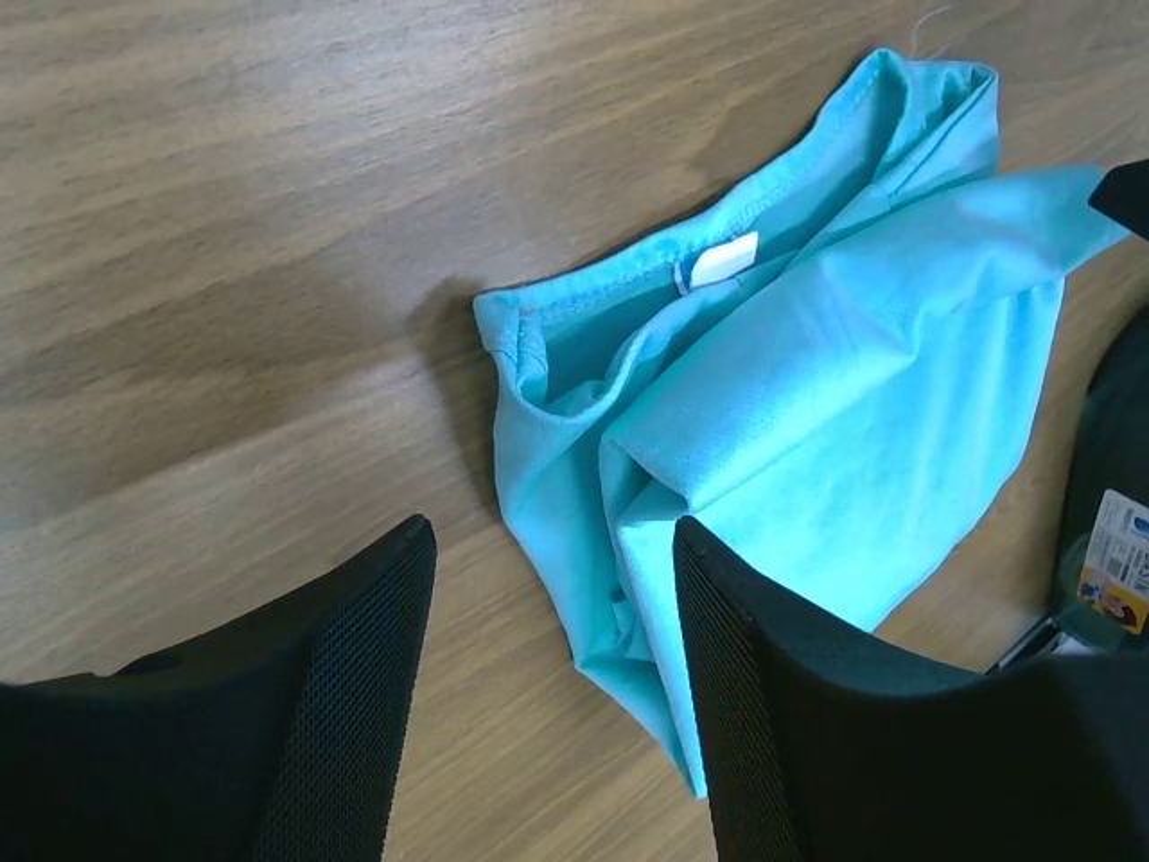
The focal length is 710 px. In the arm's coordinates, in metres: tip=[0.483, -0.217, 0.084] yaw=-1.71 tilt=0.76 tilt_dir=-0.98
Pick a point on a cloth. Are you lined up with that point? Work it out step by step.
Cloth: at (832, 403)
Going straight down, the gripper lands at: (429, 437)
Offset right in the image ≈ 0.098 m
Offset up in the image ≈ 0.006 m
Image right, in the arm's axes = (cos(yaw), sin(yaw)) = (cos(-1.71), sin(-1.71)) = (-0.139, -0.990)
Image up, in the arm's axes = (-sin(yaw), cos(yaw)) = (0.990, -0.139)
Move = offset right × image right + offset up × image up = 0.098 × (-0.139, -0.990) + 0.006 × (0.990, -0.139) = (-0.008, -0.098) m
New position = tip + move = (0.483, -0.217) + (-0.008, -0.098) = (0.475, -0.315) m
Distance to move = √((-0.008)² + (-0.098)²) = 0.098 m
Lined up (within 0.02 m)? 0.098 ≥ 0.02, so no
